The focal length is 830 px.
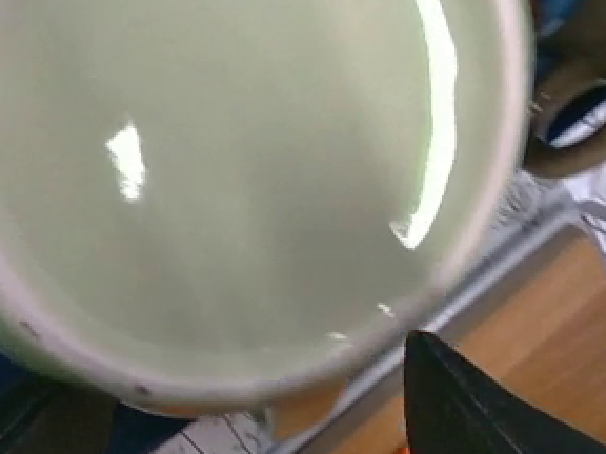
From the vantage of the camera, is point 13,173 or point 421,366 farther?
point 421,366

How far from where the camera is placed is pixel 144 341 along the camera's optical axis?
9.6 centimetres

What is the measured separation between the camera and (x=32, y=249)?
87mm

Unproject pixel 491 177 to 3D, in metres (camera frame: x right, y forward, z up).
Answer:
(0.024, 0.107, 0.006)

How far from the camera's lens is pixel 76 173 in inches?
3.42

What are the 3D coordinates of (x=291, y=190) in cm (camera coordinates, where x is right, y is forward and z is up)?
(-0.1, 9.7, 0.4)

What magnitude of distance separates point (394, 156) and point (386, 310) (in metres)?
0.02

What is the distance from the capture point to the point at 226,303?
99 millimetres

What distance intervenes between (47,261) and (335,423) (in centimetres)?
14.5

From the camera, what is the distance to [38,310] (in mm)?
90

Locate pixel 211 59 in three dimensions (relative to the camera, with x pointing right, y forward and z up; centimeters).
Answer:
(-1.0, 8.9, 1.8)

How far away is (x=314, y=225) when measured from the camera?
0.327 ft

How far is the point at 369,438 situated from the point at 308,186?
0.14 meters

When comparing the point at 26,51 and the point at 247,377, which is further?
the point at 247,377

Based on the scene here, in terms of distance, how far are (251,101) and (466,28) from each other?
27mm

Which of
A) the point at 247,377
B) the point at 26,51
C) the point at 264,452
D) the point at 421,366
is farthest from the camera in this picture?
the point at 264,452

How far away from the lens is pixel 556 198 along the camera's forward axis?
0.23 meters

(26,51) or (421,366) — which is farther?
(421,366)

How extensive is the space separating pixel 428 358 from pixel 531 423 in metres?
0.03

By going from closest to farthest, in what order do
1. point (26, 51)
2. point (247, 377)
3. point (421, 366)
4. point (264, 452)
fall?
point (26, 51), point (247, 377), point (421, 366), point (264, 452)

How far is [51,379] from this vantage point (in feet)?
0.36

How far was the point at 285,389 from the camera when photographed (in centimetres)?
10.7
